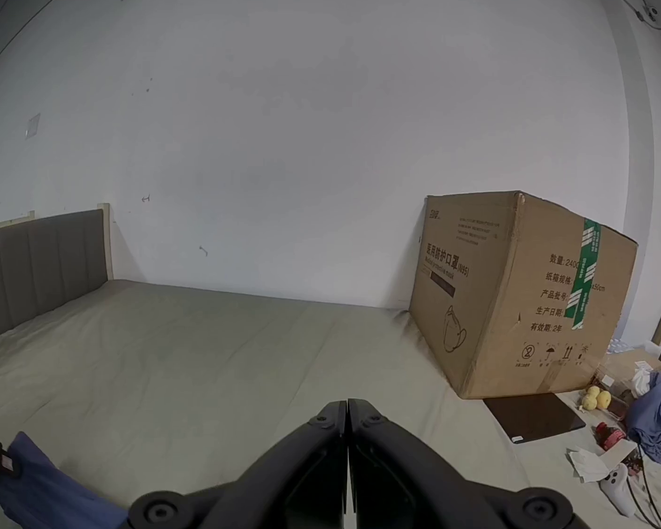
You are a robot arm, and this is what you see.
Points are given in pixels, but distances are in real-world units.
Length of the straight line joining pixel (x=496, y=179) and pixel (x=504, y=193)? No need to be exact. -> Approximately 652mm.
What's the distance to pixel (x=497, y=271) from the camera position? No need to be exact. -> Approximately 495mm.
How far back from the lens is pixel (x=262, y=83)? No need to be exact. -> Approximately 944mm.
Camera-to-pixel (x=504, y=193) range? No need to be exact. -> Approximately 489mm.
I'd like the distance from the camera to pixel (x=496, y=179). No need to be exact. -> Approximately 992mm.
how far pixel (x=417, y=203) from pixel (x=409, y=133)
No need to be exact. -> Approximately 293mm.
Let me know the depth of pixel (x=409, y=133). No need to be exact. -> Approximately 974mm.
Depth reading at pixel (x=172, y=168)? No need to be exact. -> Approximately 1029mm.
